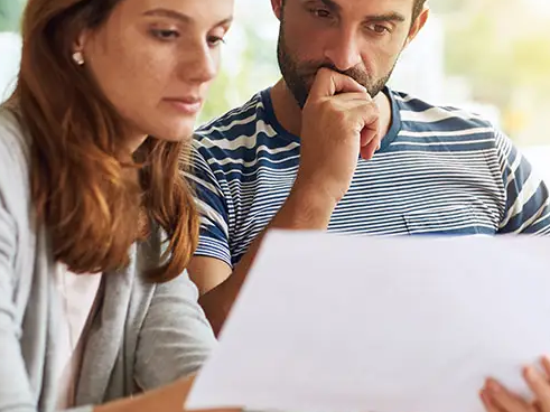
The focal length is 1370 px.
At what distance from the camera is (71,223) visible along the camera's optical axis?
134 cm

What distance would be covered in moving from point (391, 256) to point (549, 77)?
1.77 meters

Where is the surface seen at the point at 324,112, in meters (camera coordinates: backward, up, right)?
(-1.84, 0.13, 0.07)

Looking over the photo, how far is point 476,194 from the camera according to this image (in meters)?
2.02

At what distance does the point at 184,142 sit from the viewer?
1555 mm

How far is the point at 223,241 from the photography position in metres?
1.87

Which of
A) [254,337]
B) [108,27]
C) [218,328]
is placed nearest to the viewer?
[254,337]

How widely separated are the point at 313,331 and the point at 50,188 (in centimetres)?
36

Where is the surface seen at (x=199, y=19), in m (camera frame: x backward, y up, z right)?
(-1.37, 0.19, -0.07)

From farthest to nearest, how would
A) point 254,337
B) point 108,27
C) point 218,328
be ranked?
point 218,328 → point 108,27 → point 254,337

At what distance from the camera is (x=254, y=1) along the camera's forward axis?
3.65m

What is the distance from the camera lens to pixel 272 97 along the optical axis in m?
1.99

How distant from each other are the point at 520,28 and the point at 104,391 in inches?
63.9

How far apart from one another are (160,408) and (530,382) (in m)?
0.31

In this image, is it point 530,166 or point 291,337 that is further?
point 530,166

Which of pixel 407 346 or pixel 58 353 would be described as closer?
pixel 407 346

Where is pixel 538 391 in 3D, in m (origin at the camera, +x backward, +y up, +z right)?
(-1.15, -0.16, 0.22)

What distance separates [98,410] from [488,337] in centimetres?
34

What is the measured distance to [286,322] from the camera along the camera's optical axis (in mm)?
1098

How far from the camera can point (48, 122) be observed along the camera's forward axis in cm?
136

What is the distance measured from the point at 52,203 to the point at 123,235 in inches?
3.5

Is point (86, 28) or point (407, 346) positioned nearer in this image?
point (407, 346)

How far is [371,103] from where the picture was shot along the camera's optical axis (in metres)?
1.86
